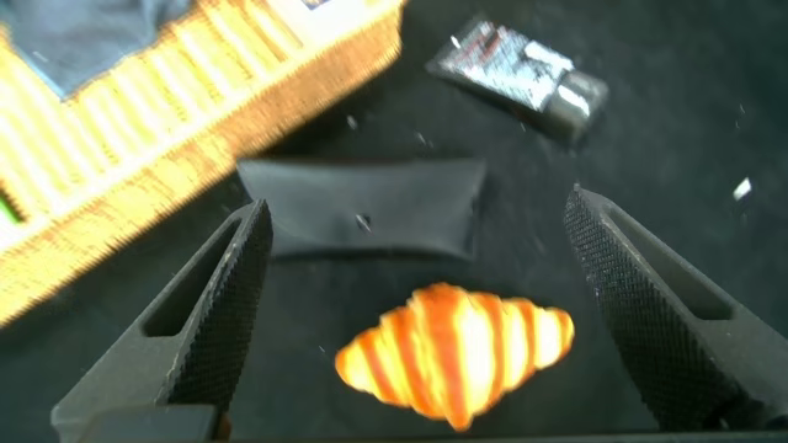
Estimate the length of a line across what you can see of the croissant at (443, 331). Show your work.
Actual size ≈ 8.3 cm
Edges: (413, 291), (497, 402)
Size in pixels = √((497 - 413)² + (402 - 291)²) = 139 px
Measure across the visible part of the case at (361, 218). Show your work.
Actual size ≈ 5.9 cm
Edges: (361, 163), (361, 251)
Size in pixels = 251 - 163 = 88 px
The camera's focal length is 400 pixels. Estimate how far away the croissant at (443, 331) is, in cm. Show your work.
Distance from the camera = focal length · actual size / size in pixels = 400 · 8.3 / 139 = 23.9 cm
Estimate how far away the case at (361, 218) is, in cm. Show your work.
Distance from the camera = focal length · actual size / size in pixels = 400 · 5.9 / 88 = 26.8 cm
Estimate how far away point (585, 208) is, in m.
0.107
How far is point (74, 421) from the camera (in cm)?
6.1
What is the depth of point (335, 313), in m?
0.276
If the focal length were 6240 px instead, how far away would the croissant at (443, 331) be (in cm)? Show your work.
Distance from the camera = focal length · actual size / size in pixels = 6240 · 8.3 / 139 = 372.6 cm
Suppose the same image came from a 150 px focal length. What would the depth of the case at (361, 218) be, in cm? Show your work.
Distance from the camera = focal length · actual size / size in pixels = 150 · 5.9 / 88 = 10.1 cm
